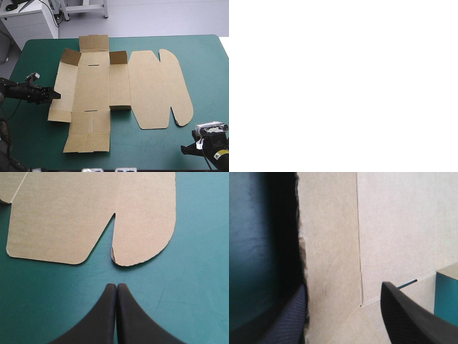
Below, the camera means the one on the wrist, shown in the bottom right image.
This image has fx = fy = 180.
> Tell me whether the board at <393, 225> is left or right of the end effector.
Right.
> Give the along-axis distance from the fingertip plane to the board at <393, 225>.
Roughly 134 mm.
